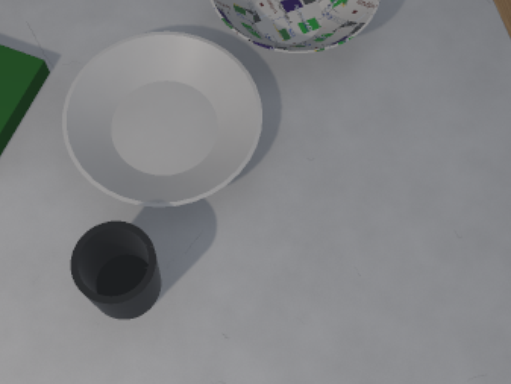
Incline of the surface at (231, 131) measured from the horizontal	33 degrees
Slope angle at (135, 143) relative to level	0 degrees
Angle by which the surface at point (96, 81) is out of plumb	53 degrees
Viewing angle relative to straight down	22 degrees
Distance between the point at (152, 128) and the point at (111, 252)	10.1 cm
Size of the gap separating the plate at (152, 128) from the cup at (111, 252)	2.4 cm
